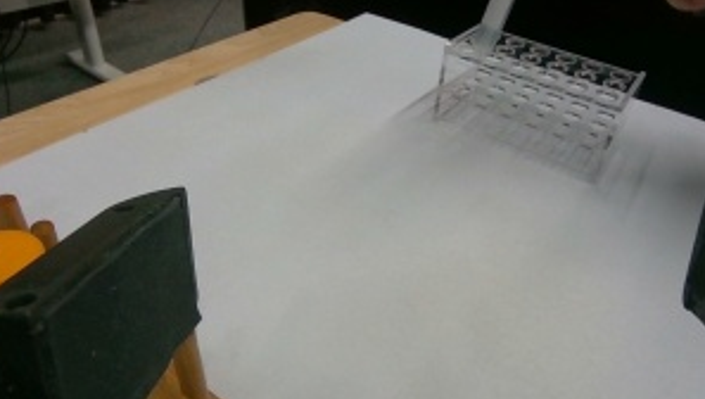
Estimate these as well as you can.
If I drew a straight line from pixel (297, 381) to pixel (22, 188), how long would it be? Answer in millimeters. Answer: 241 mm
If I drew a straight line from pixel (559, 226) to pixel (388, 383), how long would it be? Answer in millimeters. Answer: 183 mm
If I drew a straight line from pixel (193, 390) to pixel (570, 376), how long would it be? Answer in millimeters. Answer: 190 mm
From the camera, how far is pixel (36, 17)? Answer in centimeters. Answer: 201.8 cm
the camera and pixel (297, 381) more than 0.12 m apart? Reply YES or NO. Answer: YES
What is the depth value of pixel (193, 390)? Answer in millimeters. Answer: 208 mm
